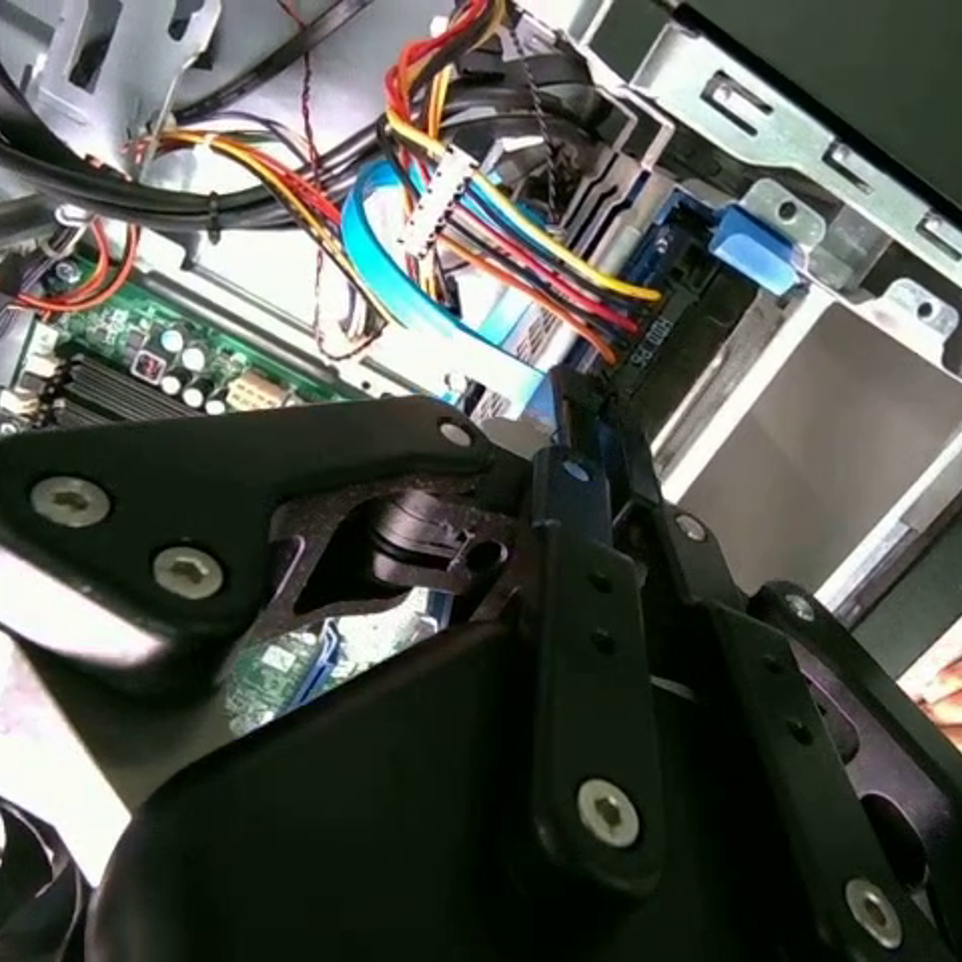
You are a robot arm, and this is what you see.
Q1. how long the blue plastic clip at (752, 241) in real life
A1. about 2 cm

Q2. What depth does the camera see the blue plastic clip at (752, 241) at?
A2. about 15 cm

